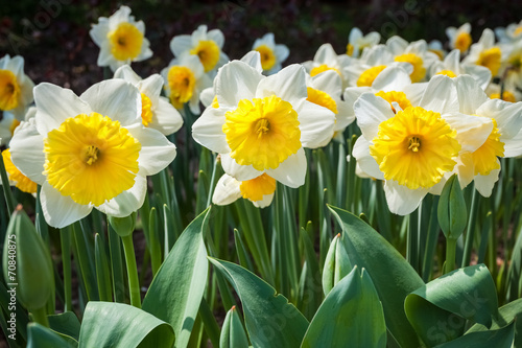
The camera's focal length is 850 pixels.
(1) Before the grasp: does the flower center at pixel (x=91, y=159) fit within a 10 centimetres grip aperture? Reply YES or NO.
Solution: YES
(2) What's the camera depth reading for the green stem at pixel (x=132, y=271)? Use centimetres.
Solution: 51.5
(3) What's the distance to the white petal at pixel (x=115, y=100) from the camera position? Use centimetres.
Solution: 49.7
